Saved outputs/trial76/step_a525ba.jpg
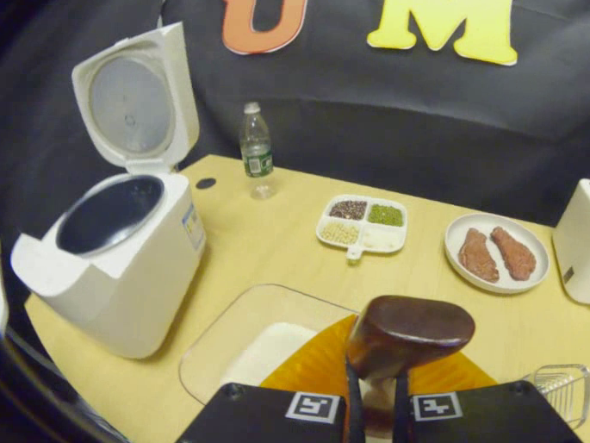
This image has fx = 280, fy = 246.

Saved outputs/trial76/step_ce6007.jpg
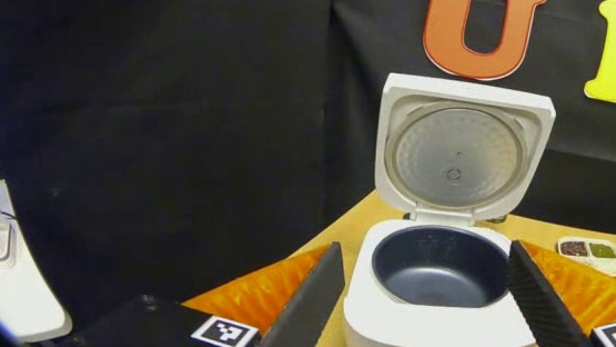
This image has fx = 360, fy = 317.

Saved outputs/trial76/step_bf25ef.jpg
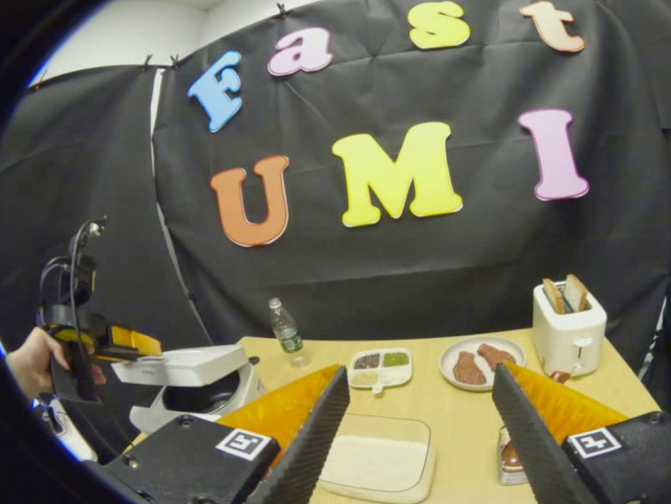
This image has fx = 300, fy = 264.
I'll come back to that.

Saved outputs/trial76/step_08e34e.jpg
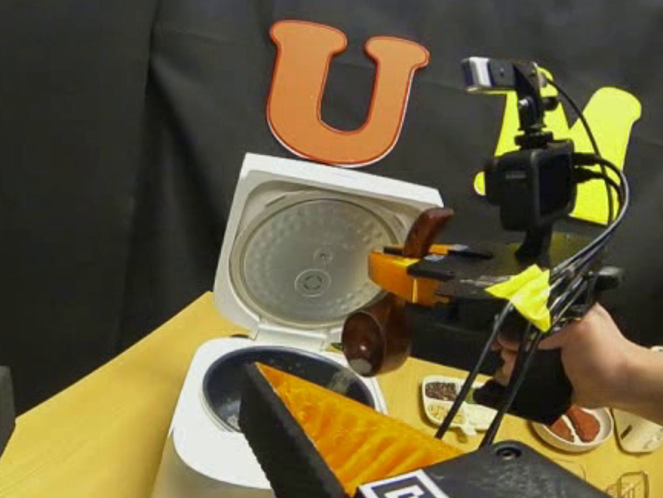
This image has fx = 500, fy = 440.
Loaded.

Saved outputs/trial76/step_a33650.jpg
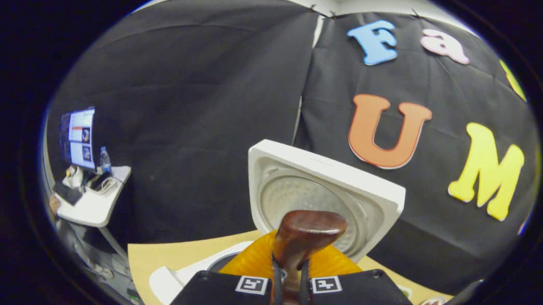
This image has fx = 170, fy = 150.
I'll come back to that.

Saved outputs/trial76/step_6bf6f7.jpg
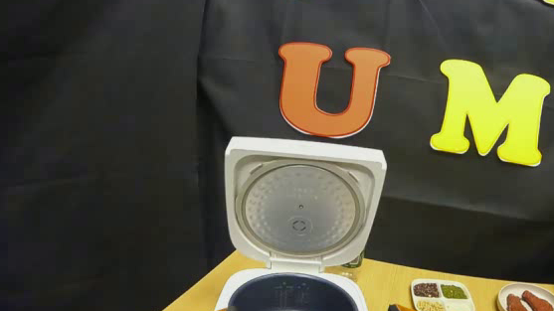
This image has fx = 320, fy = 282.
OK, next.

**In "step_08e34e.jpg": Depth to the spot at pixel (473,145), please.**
Roughly 88.3 centimeters.

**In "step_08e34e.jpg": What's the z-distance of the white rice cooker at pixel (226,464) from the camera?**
Looks like 33.4 centimeters.

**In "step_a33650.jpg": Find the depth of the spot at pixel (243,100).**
80.0 centimeters from the camera.

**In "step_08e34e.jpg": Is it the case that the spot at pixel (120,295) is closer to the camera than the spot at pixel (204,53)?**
no

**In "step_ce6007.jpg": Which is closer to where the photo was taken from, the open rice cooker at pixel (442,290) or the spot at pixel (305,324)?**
That would be the spot at pixel (305,324).

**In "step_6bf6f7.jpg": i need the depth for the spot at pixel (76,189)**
61.9 centimeters, roughly.

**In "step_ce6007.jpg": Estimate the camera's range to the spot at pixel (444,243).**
Looks like 48.7 centimeters.

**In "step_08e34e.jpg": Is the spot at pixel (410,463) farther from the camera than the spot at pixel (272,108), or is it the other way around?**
That would be the spot at pixel (272,108).

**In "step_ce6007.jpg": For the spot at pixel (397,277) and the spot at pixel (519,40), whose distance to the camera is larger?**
That would be the spot at pixel (519,40).

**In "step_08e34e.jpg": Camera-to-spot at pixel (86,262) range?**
85.9 centimeters.

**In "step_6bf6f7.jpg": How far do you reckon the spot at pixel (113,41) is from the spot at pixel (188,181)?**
It's about 49.9 centimeters.

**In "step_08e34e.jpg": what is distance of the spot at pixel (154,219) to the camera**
Its depth is about 96.1 centimeters.

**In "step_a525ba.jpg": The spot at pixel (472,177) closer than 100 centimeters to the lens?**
yes

